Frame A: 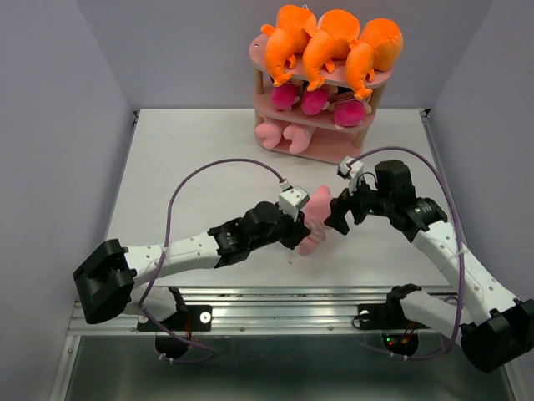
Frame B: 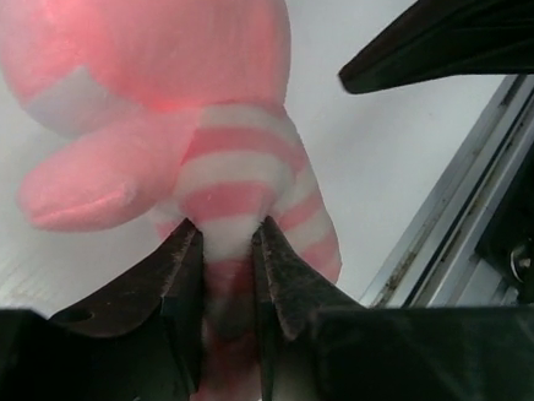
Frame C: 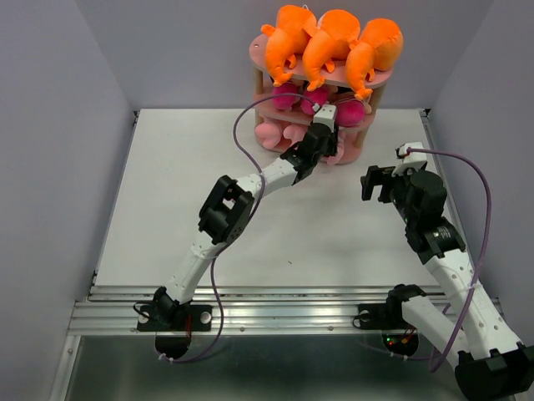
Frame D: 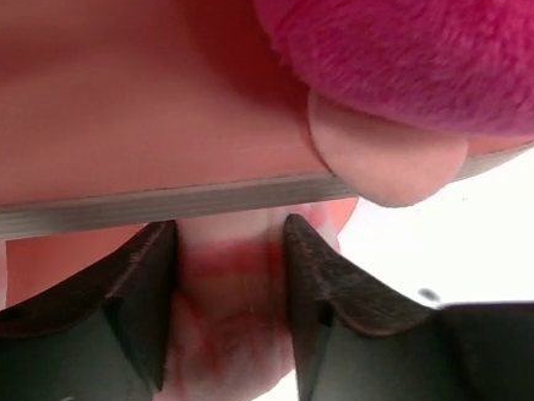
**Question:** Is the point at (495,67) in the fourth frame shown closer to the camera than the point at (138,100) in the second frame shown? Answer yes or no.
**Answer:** yes

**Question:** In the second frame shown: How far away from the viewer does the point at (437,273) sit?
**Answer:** 351 mm

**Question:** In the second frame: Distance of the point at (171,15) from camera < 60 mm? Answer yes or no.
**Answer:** no

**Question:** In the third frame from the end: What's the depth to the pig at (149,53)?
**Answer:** 130 mm

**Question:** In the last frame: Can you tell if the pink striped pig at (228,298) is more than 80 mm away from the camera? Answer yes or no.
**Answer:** yes

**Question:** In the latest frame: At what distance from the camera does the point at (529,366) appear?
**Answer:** 33 mm

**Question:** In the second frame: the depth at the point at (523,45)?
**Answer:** 122 mm

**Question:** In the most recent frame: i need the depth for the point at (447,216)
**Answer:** 315 mm

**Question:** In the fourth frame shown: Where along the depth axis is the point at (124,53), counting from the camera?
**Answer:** 74 mm

